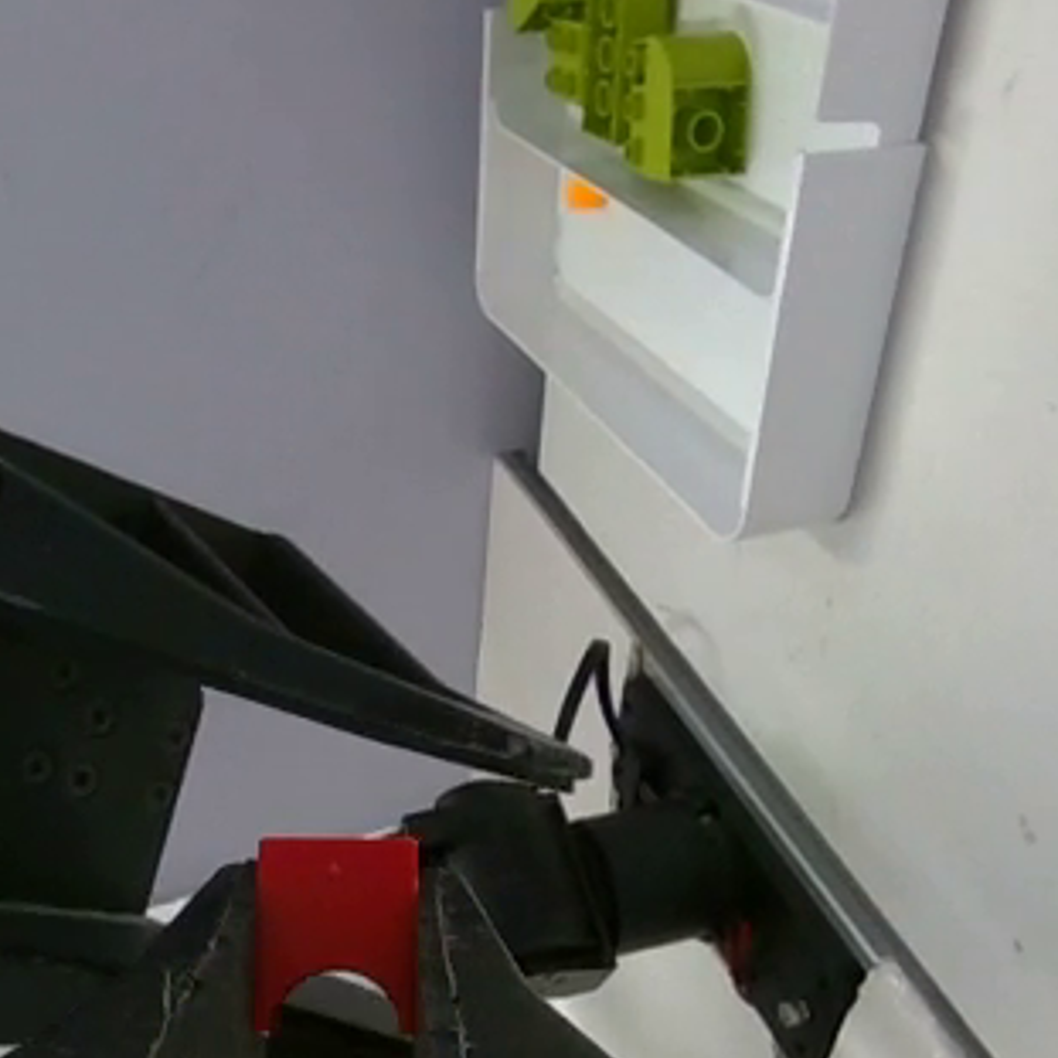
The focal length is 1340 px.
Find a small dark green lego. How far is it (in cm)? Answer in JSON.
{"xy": [692, 93], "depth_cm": 46.8}
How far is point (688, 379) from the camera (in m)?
0.552
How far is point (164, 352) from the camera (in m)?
0.693
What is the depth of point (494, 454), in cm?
78.7
